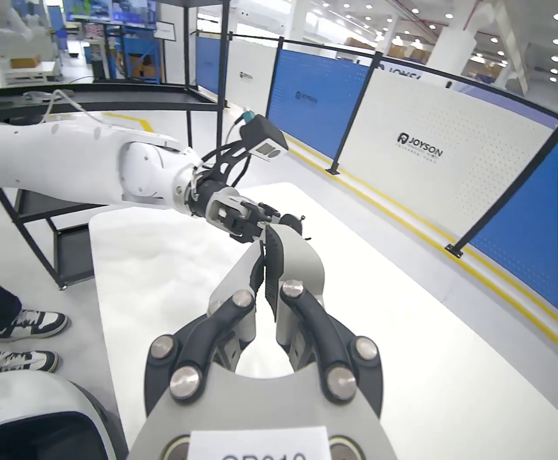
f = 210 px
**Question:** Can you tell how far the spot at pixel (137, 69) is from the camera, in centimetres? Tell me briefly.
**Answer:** Seen from the camera, the spot at pixel (137, 69) lies at a depth of 289.1cm.

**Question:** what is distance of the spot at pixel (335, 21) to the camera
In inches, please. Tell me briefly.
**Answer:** The depth of the spot at pixel (335, 21) is 133.1in.

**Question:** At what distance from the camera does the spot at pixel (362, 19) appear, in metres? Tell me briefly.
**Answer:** Along the camera's viewing axis, the spot at pixel (362, 19) is 3.262m out.

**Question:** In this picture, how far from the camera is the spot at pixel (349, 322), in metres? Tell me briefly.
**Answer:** The spot at pixel (349, 322) lies at roughly 0.375m from the camera.

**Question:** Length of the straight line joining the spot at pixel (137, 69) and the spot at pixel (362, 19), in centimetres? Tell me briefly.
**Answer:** Between the spot at pixel (137, 69) and the spot at pixel (362, 19), the distance is 376.2cm.

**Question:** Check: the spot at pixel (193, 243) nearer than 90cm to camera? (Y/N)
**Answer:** Y

